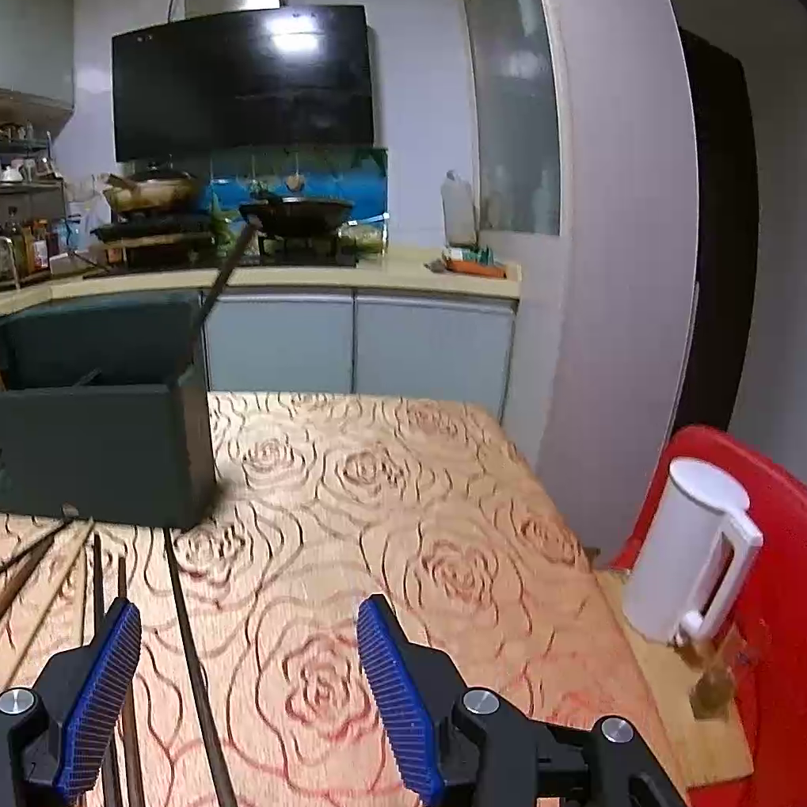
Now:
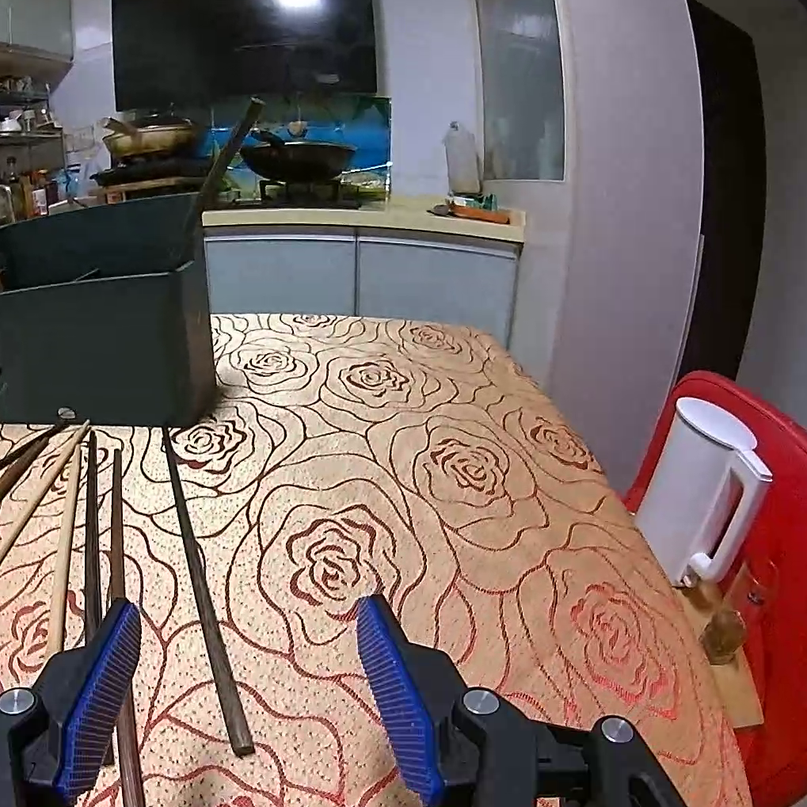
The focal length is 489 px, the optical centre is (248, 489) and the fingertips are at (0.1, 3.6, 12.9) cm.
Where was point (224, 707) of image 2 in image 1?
out of view
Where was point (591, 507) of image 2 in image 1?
[574, 608]
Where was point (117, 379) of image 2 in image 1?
[119, 479]
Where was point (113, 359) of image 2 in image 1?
[115, 464]
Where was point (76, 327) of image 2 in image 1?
[78, 433]
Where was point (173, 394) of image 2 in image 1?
[175, 489]
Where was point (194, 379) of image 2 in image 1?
[193, 480]
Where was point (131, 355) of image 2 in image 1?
[132, 462]
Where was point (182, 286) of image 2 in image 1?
[182, 397]
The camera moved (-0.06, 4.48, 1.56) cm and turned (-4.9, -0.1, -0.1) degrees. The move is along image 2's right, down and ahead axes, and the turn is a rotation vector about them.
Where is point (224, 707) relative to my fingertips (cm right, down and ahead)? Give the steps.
In image 1: out of view, so can't triangulate
Depth ≈ 16.9 cm
Right of the camera ≈ -0.9 cm
Down from the camera ≈ 8.1 cm
Offset = (right, down, depth) - fingertips = (-0.9, 8.1, 16.9) - (0.1, 3.6, 12.9) = (-1.0, 4.5, 4.0) cm
Would the fingertips close on that exact spot? no
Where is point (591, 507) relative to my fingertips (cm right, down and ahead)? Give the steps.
In image 1: (574, 608)
Lens distortion: too large to triangulate
Depth ≈ 25.2 cm
Right of the camera ≈ 21.5 cm
Down from the camera ≈ 1.1 cm
Offset = (right, down, depth) - fingertips = (21.5, 1.1, 25.2) - (0.1, 3.6, 12.9) = (21.4, -2.5, 12.3) cm
Would the fingertips close on that exact spot? no
